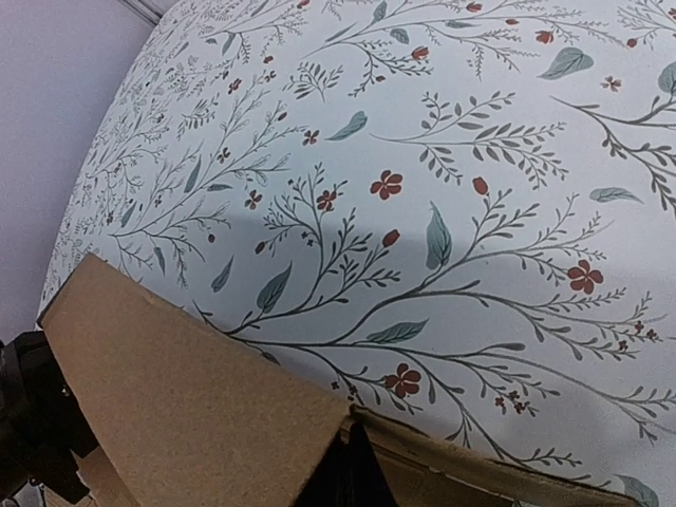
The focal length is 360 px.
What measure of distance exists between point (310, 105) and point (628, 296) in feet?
0.704

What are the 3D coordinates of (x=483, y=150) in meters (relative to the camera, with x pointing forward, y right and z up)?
(0.160, 0.069, 0.048)

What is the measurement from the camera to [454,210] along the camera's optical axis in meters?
0.159

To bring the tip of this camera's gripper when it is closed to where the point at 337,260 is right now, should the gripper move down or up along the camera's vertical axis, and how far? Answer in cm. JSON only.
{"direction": "up", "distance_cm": 4.8}

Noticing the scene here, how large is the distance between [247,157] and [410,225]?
137 mm

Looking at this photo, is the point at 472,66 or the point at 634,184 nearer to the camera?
the point at 634,184

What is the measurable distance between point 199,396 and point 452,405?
0.098 metres

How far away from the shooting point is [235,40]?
1.072ft

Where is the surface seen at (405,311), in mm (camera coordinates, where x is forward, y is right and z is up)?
(157, 29, -27)

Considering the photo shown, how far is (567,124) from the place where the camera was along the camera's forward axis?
0.460ft

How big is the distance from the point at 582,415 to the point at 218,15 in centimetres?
53.3

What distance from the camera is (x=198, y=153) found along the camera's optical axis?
28.4cm

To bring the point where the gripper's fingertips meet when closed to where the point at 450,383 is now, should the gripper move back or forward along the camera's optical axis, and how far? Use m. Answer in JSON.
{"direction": "forward", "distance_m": 0.044}

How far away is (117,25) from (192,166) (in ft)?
1.816

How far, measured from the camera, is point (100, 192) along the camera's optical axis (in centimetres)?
39.3

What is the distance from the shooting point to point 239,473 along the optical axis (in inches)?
3.01

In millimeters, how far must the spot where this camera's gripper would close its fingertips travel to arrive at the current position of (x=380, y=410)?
60

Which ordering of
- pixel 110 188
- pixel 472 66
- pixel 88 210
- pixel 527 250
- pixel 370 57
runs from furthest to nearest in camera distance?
pixel 88 210, pixel 110 188, pixel 370 57, pixel 472 66, pixel 527 250

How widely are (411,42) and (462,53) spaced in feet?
0.125

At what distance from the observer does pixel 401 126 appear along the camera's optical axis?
0.614 feet

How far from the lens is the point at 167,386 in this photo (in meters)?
0.102

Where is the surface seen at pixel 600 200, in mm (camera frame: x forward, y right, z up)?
(125, 111, 22)

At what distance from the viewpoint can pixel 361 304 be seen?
169 mm

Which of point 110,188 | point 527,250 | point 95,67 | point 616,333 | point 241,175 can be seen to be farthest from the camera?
point 95,67

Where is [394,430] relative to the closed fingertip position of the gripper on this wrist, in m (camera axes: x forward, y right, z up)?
(0.044, 0.022, -0.022)

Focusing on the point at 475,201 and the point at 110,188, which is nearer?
the point at 475,201

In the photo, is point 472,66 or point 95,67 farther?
point 95,67
